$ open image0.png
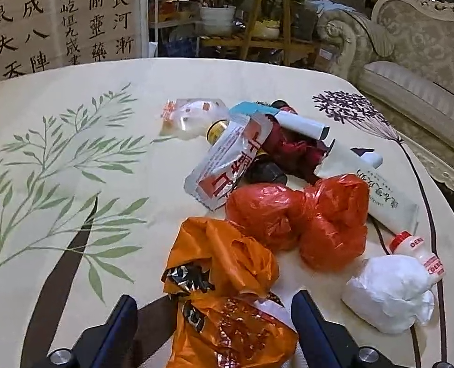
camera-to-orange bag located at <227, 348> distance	8.5 cm
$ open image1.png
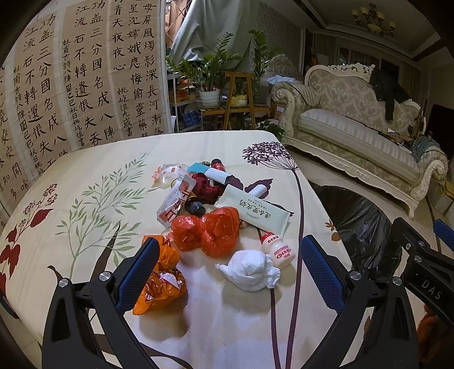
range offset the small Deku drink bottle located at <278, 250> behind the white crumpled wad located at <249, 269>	2.5 cm
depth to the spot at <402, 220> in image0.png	17.6 cm
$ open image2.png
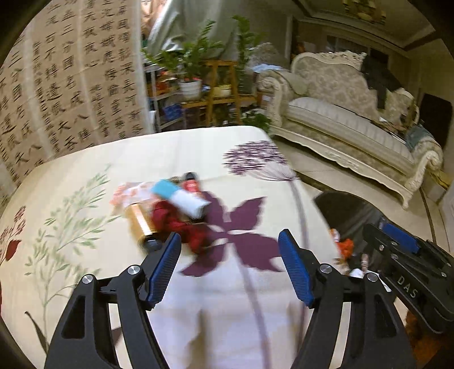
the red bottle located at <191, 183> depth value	21.1 cm
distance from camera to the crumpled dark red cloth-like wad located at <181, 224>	16.2 cm
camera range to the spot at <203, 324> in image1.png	12.3 cm
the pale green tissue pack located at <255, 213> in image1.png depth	20.5 cm
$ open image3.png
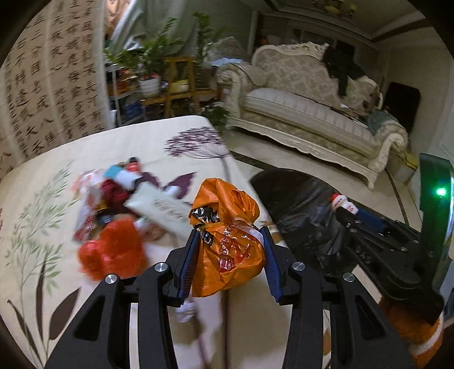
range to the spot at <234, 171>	25.6 cm
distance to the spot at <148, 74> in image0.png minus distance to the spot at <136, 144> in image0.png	13.0 cm
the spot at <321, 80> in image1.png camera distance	154.4 cm
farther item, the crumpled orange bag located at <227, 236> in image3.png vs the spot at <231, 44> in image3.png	The spot at <231, 44> in image3.png
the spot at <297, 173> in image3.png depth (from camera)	40.7 cm
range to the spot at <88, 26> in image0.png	78.1 cm
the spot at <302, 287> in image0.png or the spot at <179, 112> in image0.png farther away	The spot at <179, 112> in image0.png
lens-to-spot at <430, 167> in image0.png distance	129.6 cm
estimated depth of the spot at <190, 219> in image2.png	17.1 cm
